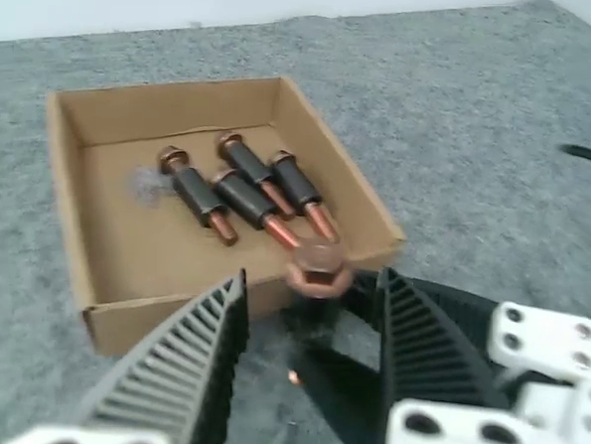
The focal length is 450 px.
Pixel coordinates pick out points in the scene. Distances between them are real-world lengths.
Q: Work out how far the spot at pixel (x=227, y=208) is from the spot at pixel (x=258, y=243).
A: 2.8 centimetres
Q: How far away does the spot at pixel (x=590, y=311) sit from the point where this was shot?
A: 29.0 centimetres
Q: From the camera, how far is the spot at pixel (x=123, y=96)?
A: 28.2 centimetres
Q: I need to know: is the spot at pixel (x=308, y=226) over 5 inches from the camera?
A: Yep
